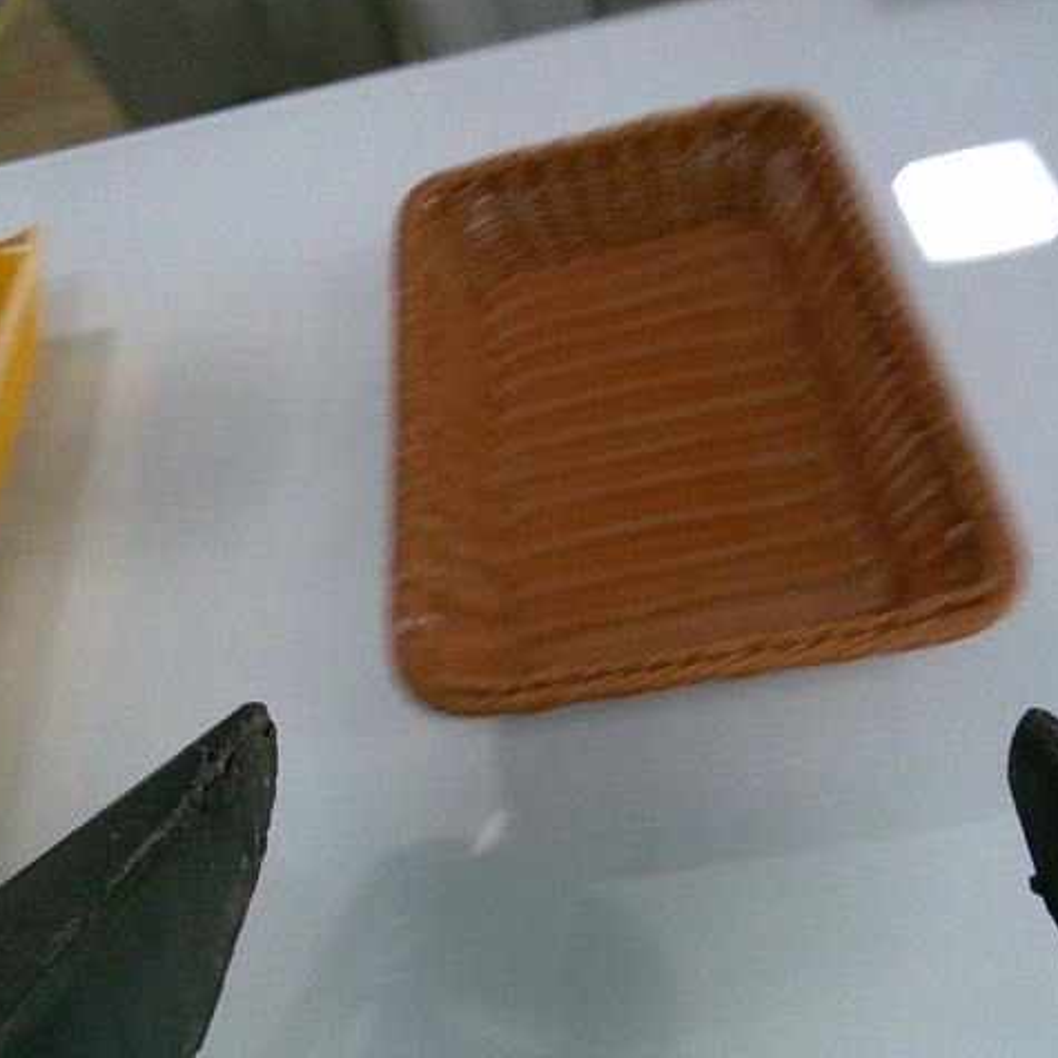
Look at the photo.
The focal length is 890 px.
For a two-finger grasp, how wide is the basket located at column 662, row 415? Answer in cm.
About 24.2 cm.

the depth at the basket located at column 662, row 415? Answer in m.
About 0.462 m.

